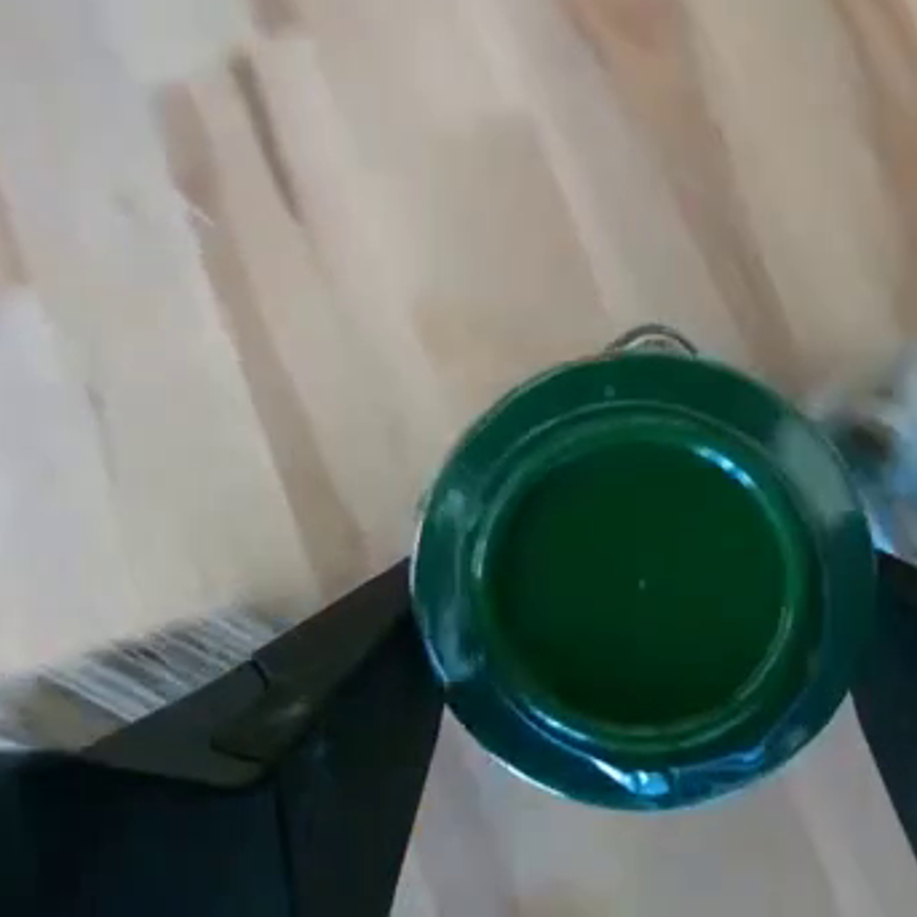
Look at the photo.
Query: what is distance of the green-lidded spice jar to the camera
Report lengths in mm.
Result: 82
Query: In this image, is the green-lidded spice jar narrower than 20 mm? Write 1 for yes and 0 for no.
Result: 0
